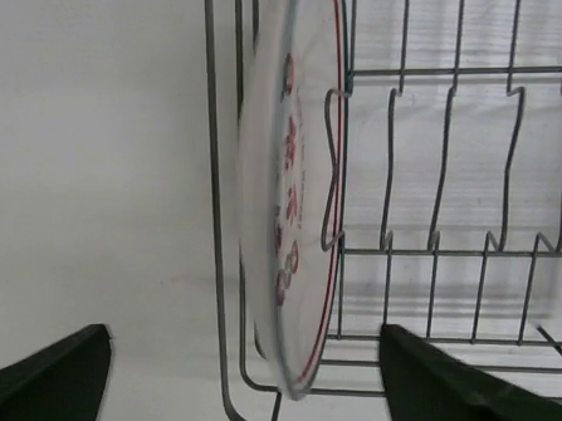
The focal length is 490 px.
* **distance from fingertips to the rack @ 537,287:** 27.2 centimetres
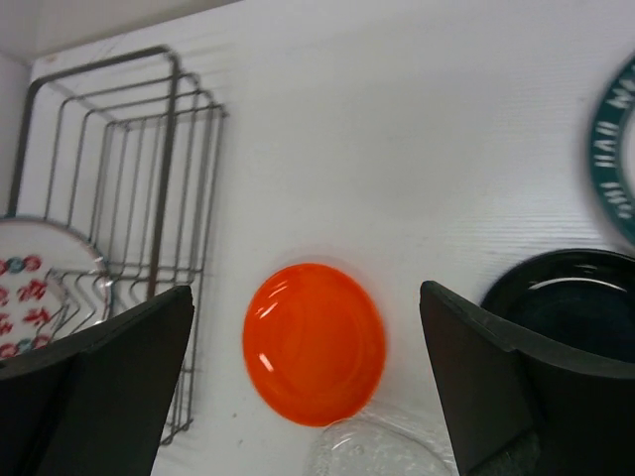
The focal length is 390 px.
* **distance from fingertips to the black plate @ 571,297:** 24.1 centimetres
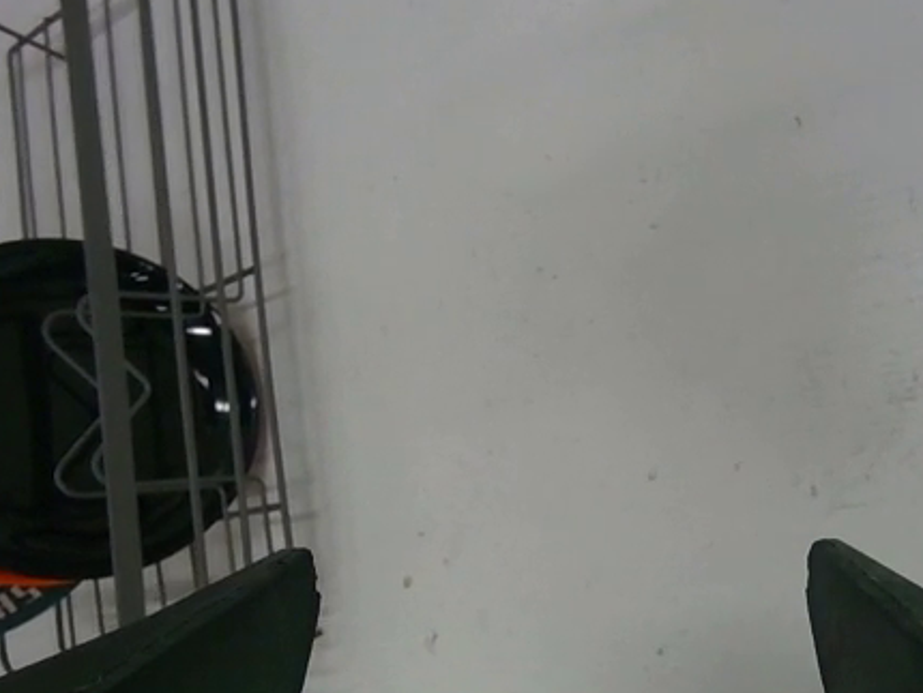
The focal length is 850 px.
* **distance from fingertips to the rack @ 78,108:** 28.0 centimetres
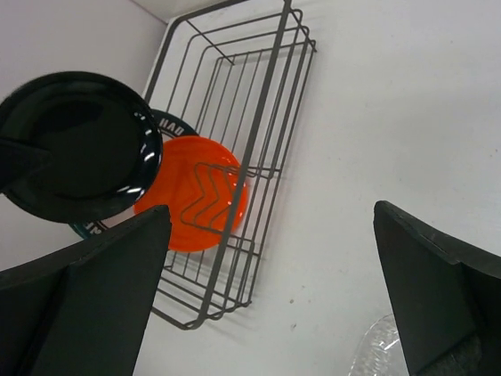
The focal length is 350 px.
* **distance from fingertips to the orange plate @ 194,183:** 33.0 centimetres
